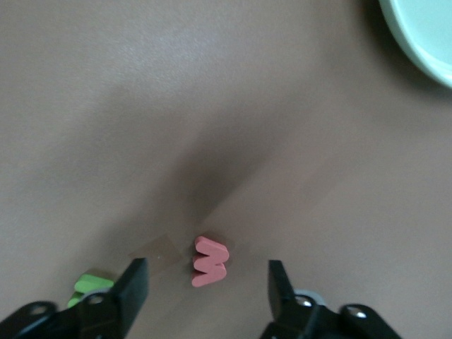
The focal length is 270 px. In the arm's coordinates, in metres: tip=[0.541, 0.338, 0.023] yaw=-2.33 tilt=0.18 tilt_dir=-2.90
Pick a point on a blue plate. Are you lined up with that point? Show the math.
Blue plate: at (419, 24)
Spot straight below the gripper: (206, 249)
Gap right in the picture ≈ 0.142 m
Gap up in the picture ≈ 0.147 m
Picture right, in the arm's axes = (cos(yaw), sin(yaw)) = (cos(-2.33), sin(-2.33)) = (-0.688, -0.725)
Picture up, in the arm's axes = (-sin(yaw), cos(yaw)) = (0.725, -0.688)
Move = gap right * picture right + gap up * picture up = 0.142 * (-0.688, -0.725) + 0.147 * (0.725, -0.688) = (0.009, -0.204) m
New position = tip + move = (0.541, 0.338) + (0.009, -0.204) = (0.550, 0.134) m
Length of the move = sqrt(0.009^2 + (-0.204)^2) = 0.204 m
Lined up (within 0.02 m)? 0.204 >= 0.02, so no
